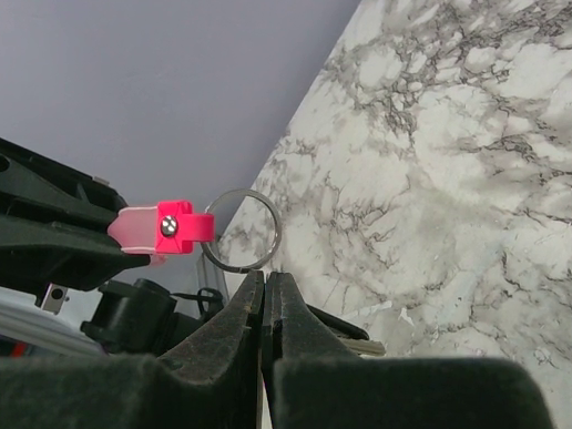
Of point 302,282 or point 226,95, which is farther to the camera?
point 226,95

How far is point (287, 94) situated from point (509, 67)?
1.544 ft

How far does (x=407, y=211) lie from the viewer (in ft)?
1.119

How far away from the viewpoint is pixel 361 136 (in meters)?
0.468

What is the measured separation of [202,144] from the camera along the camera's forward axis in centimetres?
74.3

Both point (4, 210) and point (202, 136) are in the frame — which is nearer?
point (4, 210)

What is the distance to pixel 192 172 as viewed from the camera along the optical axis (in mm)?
754

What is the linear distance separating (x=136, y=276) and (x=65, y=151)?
9.89 inches

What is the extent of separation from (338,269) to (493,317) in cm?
16.8

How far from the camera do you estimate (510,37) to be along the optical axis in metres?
0.328

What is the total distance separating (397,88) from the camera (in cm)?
44.8

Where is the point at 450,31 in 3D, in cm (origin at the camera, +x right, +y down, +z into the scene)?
(15.4, -17.1, 40.8)

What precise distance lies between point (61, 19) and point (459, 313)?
0.673m

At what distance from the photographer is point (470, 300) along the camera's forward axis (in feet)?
0.820

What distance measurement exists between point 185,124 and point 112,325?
0.374 meters

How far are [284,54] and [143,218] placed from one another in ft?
2.004

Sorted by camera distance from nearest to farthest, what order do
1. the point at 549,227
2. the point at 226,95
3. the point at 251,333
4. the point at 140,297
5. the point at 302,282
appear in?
the point at 251,333 < the point at 549,227 < the point at 302,282 < the point at 140,297 < the point at 226,95

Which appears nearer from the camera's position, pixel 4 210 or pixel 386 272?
pixel 4 210

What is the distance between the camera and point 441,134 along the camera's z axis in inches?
13.70

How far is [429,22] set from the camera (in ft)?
1.484

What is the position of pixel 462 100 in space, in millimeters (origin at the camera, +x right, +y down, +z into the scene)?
(140, -90, 344)

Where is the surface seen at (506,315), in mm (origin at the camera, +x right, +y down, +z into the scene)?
(116, 53, 226)

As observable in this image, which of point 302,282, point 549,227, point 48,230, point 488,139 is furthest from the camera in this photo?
point 302,282
